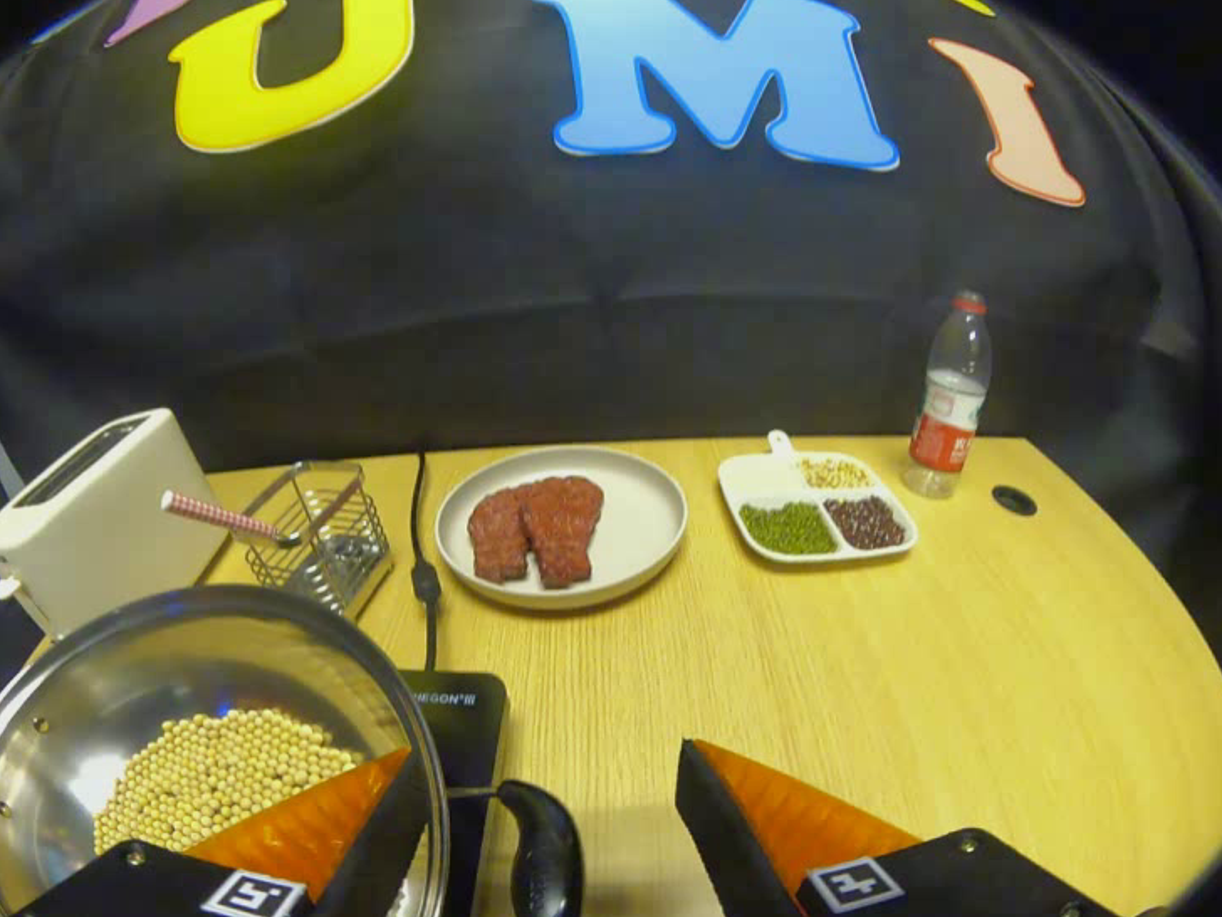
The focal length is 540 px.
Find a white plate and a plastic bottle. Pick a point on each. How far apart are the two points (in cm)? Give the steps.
White plate: at (647, 509), depth ≈ 46.2 cm
Plastic bottle: at (960, 358), depth ≈ 34.9 cm
Offset across the image ≈ 32.9 cm
Depth offset = 46.2 - 34.9 = 11.3 cm
Straight-line distance = √(offset across the image² + depth offset²) = √(32.9² + 11.3²) = 34.8 cm
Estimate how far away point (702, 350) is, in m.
0.509
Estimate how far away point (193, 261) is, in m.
0.452
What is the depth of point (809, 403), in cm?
52.8
